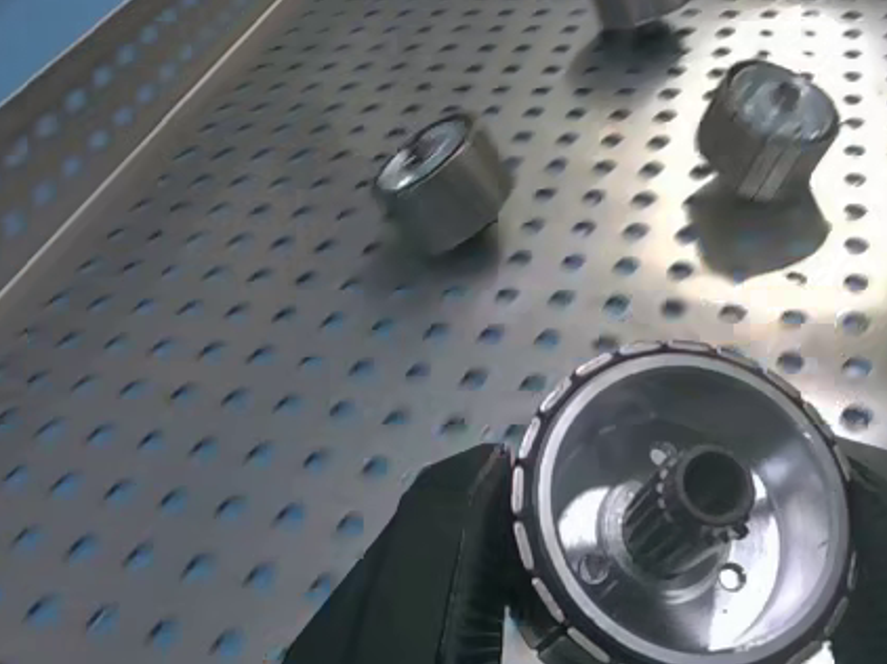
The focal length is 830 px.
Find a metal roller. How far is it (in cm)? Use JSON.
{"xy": [446, 185], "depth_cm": 22.6}
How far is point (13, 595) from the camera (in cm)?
18.2
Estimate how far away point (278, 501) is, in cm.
19.0
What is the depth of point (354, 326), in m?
0.226
